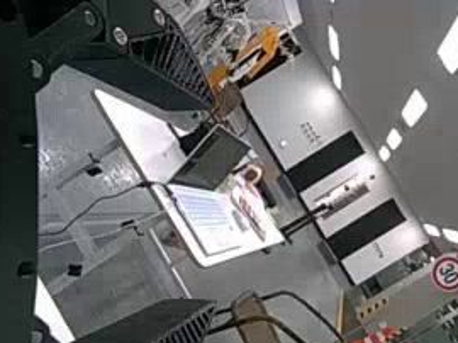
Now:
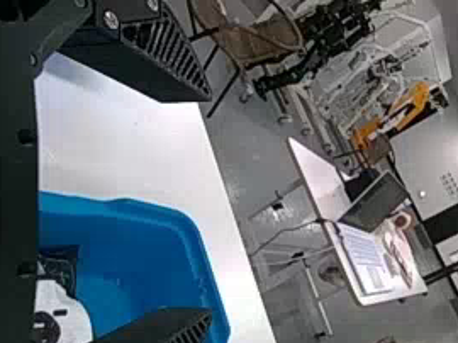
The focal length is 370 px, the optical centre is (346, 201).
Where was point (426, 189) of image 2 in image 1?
[286, 138]
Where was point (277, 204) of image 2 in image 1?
[93, 169]
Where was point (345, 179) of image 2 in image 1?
[179, 134]
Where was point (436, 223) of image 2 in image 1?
[299, 172]
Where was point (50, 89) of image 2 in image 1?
out of view
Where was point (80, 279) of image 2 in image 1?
out of view
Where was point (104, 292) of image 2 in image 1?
out of view
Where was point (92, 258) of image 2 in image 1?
out of view
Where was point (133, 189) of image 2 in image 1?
out of view
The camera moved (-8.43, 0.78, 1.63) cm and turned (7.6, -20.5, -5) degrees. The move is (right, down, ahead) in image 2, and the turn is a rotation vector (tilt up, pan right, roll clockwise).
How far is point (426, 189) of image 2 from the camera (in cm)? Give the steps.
Match in image 1: (286, 138)
Lens distortion: small
With the camera's turn undone = (286, 138) rotated by (-7.6, 20.5, 5) degrees = (423, 189)
Shift in x = 423 − 426 = -3 px, too small to triangulate
Depth by eye ≈ 854.6 cm
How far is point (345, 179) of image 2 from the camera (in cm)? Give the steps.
Match in image 1: (179, 134)
Lens distortion: small
With the camera's turn undone = (179, 134) rotated by (-7.6, 20.5, 5) degrees = (326, 180)
Shift in x = 326 − 345 = -19 px
Pixels from centre = 326 − 346 = -20 px
Depth = (focal length × move right − pixels from centre × move ahead) / shift = (370 × (-8.43) − (-20) × 1.63) / (-19) = (-3119.1 − (-32.6)) / (-19) = -3086.5 / (-19) = 162.4 cm
